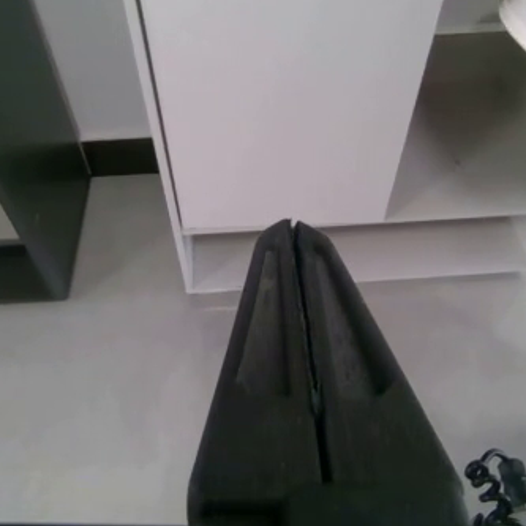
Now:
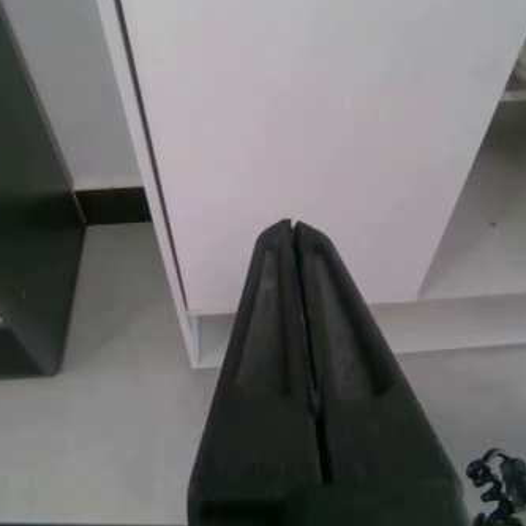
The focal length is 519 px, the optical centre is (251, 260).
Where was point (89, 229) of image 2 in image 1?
[93, 180]
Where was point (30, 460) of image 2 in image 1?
[42, 370]
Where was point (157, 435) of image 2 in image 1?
[156, 349]
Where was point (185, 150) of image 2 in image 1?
[180, 67]
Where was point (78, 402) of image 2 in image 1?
[85, 322]
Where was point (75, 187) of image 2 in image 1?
[81, 138]
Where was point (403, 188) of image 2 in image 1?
[366, 107]
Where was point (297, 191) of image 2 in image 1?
[276, 109]
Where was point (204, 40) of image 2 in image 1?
out of view
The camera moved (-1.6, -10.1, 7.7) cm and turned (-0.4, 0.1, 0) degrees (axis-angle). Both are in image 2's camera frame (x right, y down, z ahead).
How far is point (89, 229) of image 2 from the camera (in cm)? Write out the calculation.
Match in image 1: (93, 180)
Lens distortion: small
Without the rotation = (93, 180) rotated by (0.4, -0.1, 0) degrees = (92, 176)
Shift in y = 176 − 229 = -53 px
Pixels from centre = 176 − 260 = -84 px
Depth = (focal length × move down − pixels from centre × move ahead) ÷ shift = (519 × (-10.1) − (-84) × 7.7) ÷ (-53) = (-5241.9 − (-646.8)) ÷ (-53) = -4595.1 ÷ (-53) = 86.7 cm
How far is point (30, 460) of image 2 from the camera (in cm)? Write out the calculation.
Match in image 1: (42, 370)
Lens distortion: small
Without the rotation = (42, 370) rotated by (0.4, -0.1, 0) degrees = (41, 366)
Shift in y = 366 − 460 = -94 px
Pixels from centre = 366 − 260 = 106 px
Depth = (focal length × move down − pixels from centre × move ahead) ÷ shift = (519 × (-10.1) − 106 × 7.7) ÷ (-94) = (-5241.9 − 816.2) ÷ (-94) = -6058.1 ÷ (-94) = 64.4 cm
